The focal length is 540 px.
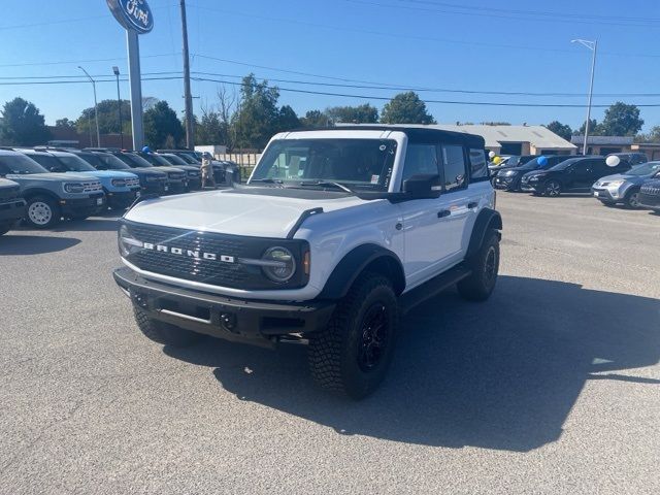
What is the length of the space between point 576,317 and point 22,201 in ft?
33.4

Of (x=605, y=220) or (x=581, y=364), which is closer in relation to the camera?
(x=581, y=364)

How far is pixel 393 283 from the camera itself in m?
4.57

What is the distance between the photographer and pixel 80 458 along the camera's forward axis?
10.7 feet

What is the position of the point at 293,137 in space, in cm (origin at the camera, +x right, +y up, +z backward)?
(-39, 117, -571)

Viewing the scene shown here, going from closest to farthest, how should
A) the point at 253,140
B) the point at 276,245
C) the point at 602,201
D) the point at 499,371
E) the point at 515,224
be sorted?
the point at 276,245
the point at 499,371
the point at 515,224
the point at 602,201
the point at 253,140

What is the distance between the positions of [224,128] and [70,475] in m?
47.0

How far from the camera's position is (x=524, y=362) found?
4.89 meters

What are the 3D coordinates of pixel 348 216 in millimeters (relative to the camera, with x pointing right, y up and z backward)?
(135, 234, -4004)

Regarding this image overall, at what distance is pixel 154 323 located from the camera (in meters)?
4.76

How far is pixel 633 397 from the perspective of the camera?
13.9ft

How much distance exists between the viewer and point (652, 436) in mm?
3658

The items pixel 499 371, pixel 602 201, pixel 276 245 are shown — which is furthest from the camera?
pixel 602 201

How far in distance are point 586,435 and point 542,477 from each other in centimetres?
69

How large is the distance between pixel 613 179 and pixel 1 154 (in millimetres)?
18557

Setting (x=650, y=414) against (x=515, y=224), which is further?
(x=515, y=224)

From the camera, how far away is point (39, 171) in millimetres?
12867

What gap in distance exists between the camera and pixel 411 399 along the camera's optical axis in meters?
4.14

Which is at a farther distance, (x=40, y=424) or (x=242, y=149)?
(x=242, y=149)

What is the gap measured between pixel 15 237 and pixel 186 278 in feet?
30.0

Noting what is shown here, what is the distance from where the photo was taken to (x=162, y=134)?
182ft

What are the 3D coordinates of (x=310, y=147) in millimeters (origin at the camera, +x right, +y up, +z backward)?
(-194, 1011, -5457)

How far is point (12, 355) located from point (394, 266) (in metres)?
3.48
